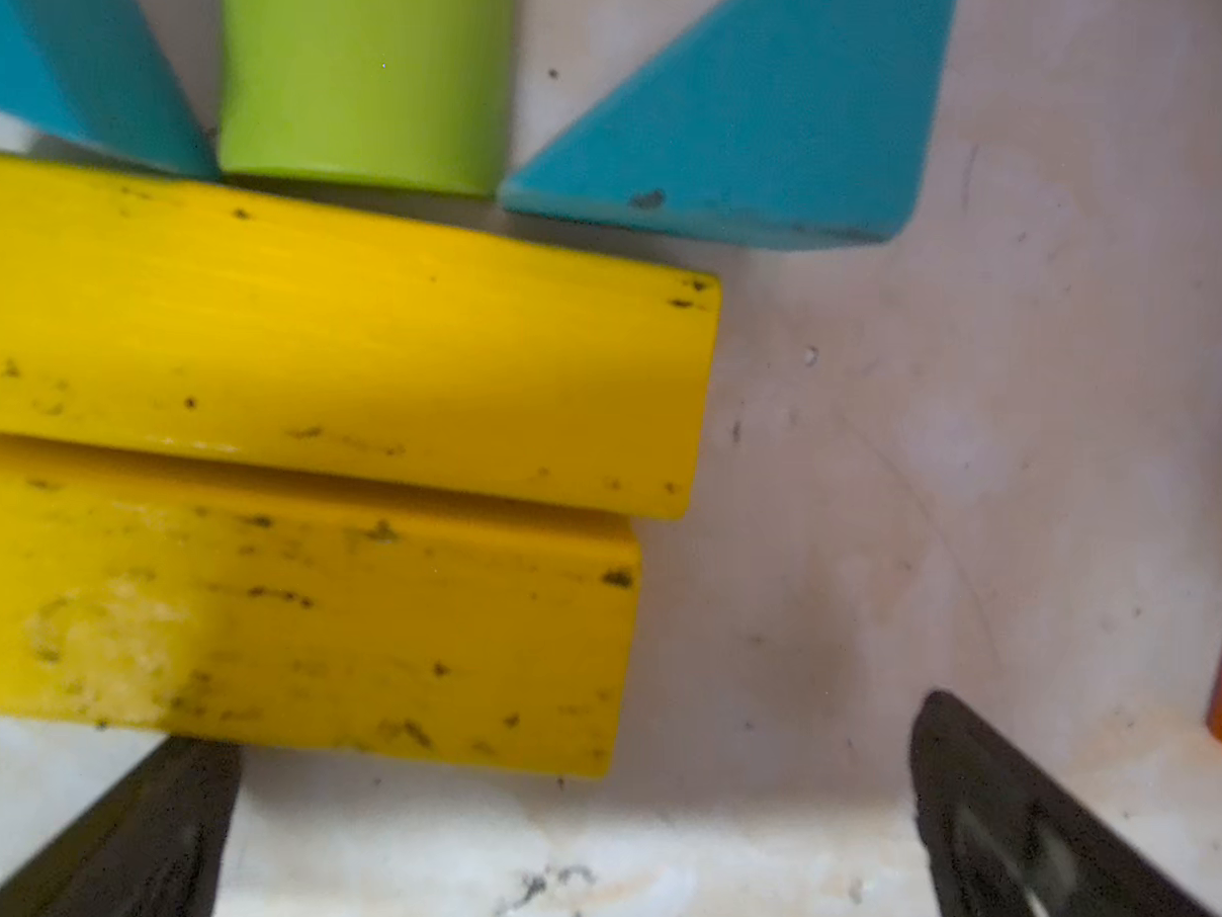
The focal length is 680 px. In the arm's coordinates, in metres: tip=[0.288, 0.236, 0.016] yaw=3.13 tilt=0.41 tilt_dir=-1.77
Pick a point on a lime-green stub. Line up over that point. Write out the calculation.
Lime-green stub: at (366, 25)
Where the gripper would land: (563, 754)
Offset right in the image ≈ -0.023 m
Offset up in the image ≈ 0.086 m
Image right, in the arm's axes = (cos(yaw), sin(yaw)) = (cos(3.13), sin(3.13)) = (-1.000, 0.012)
Image up, in the arm's axes = (-sin(yaw), cos(yaw)) = (-0.012, -1.000)
Move = offset right × image right + offset up × image up = -0.023 × (-1.000, 0.012) + 0.086 × (-0.012, -1.000) = (0.022, -0.086) m
Goal = tip + move = (0.288, 0.236) + (0.022, -0.086) = (0.310, 0.150) m
Distance to move = √(0.022² + (-0.086)²) = 0.089 m
Lined up before the move (within 0.02 m)? 0.089 ≥ 0.02, so no
